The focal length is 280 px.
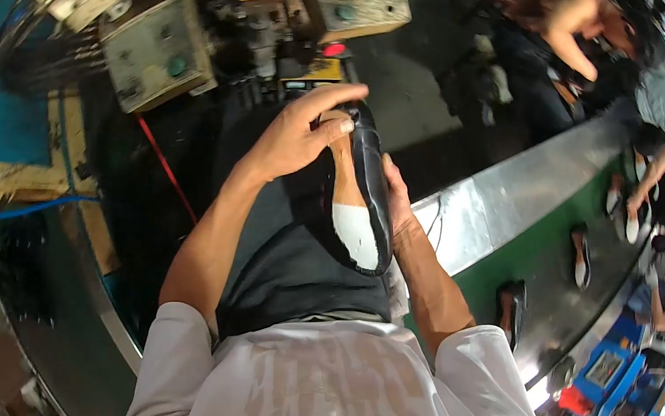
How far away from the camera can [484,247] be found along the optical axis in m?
0.695

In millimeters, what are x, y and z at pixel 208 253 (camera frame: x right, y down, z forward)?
(-156, 55, 317)

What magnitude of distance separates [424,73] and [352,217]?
1.366 meters

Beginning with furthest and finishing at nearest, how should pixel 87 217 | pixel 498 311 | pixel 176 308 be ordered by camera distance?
pixel 498 311
pixel 87 217
pixel 176 308

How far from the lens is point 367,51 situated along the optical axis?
1352mm

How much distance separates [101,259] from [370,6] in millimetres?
1014

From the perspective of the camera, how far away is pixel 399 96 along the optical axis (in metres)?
1.376

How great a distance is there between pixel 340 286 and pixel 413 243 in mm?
143

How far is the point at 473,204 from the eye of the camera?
0.686 meters

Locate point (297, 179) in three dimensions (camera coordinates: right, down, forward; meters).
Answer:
(-0.064, -0.053, 0.507)

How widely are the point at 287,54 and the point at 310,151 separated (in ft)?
2.666

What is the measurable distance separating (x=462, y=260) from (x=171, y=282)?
2.248ft

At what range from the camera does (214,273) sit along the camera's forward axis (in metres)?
0.331

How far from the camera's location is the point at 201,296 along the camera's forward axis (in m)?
0.326

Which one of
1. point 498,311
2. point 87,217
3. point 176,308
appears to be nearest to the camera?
point 176,308

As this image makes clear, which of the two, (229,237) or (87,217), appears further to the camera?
(87,217)

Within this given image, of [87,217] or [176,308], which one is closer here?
[176,308]

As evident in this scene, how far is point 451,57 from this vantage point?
55.26 inches

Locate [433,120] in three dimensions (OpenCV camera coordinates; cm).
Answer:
(55.5, -49.0, 140.5)

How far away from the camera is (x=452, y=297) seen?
39.3 centimetres

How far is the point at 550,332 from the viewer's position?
85.0 centimetres

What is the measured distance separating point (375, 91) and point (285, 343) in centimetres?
134.5
